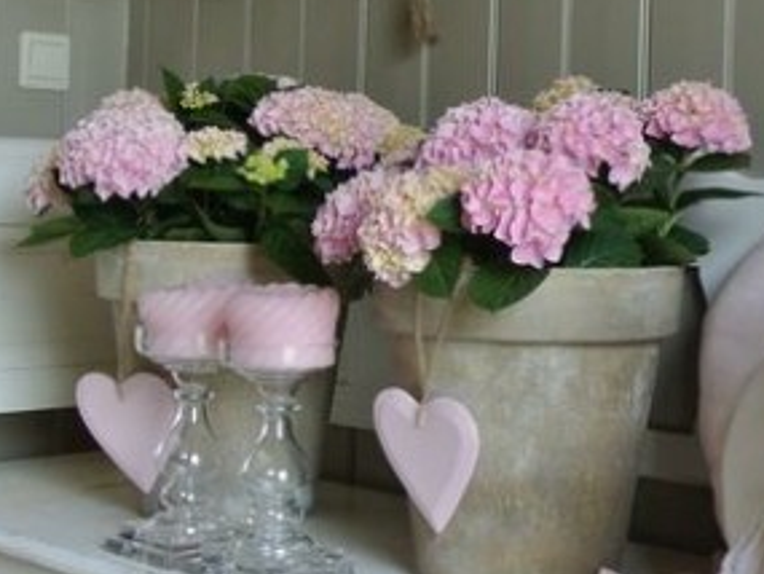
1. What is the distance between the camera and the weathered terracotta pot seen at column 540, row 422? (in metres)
1.87 meters
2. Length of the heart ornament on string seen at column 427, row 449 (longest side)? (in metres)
0.11 meters
